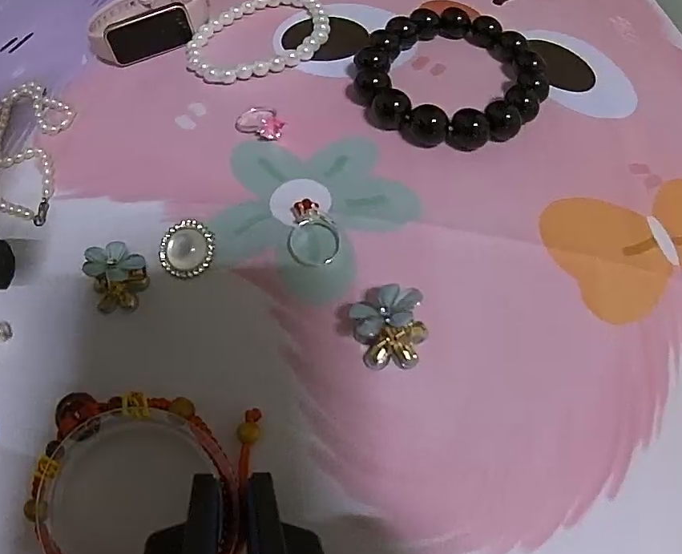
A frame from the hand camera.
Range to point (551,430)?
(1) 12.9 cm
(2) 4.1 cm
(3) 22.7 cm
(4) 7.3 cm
(1) 12.9 cm

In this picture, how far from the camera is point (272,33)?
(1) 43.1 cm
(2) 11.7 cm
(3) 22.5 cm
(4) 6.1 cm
(3) 22.5 cm

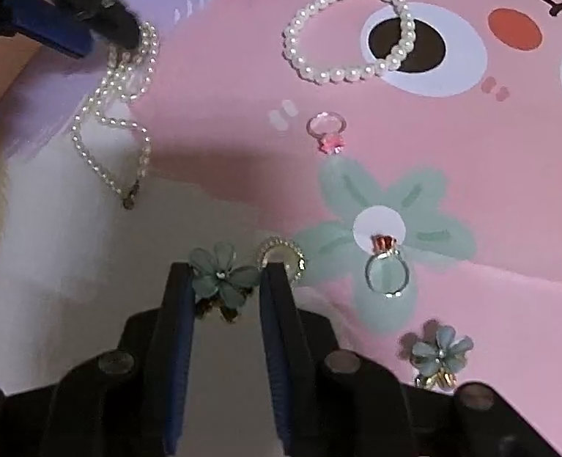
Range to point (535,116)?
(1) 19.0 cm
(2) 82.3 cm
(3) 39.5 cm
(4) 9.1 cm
(1) 19.0 cm

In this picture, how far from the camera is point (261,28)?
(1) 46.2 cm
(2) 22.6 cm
(2) 22.6 cm

